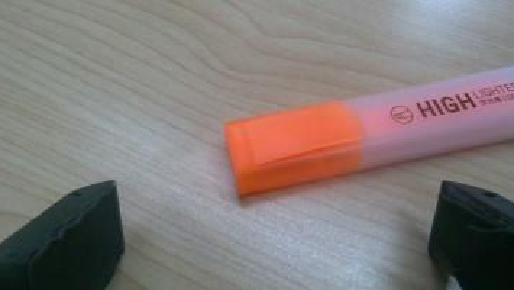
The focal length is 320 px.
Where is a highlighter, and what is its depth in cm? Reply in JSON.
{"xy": [306, 144], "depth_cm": 9.6}
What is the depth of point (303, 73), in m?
0.127
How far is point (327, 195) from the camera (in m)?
0.103
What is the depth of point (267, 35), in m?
0.137
